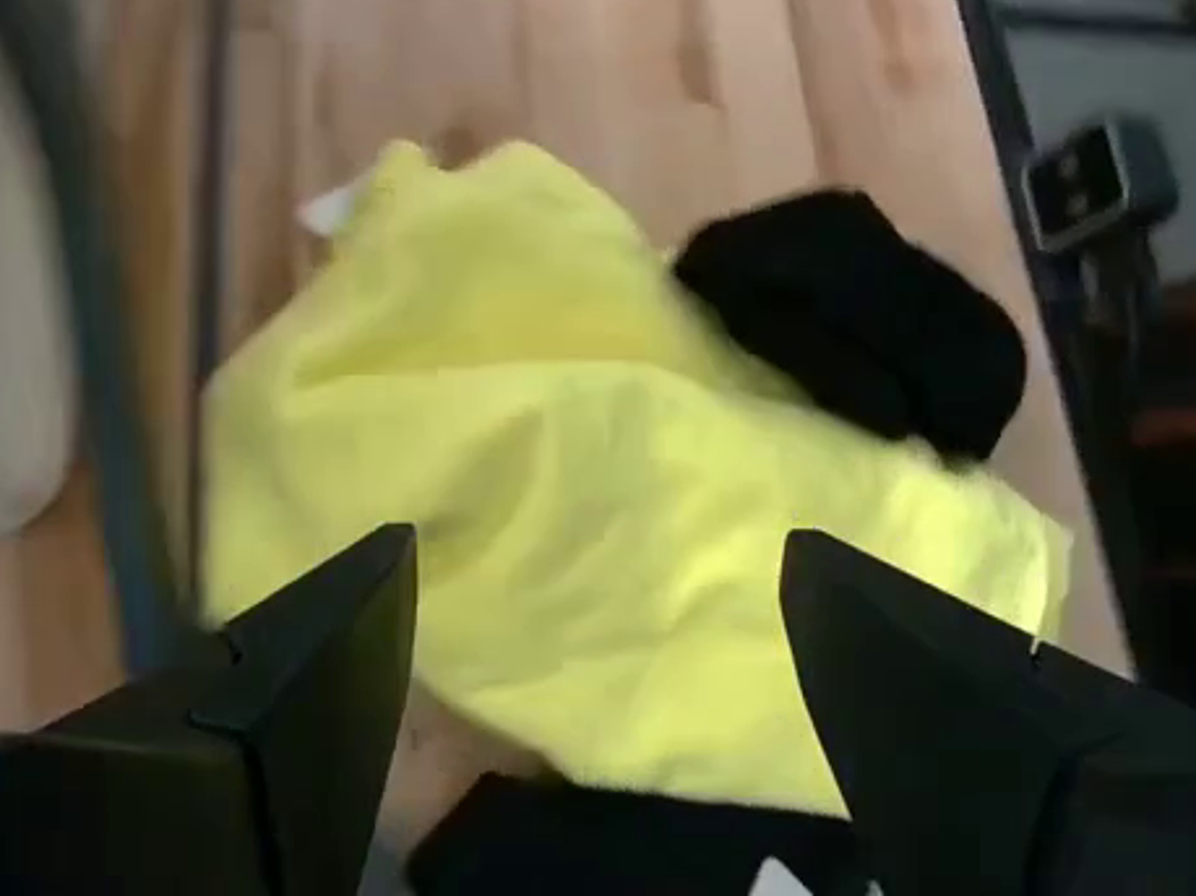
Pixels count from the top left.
the black cloth near column 863, row 311 major axis length (inches): 4.6
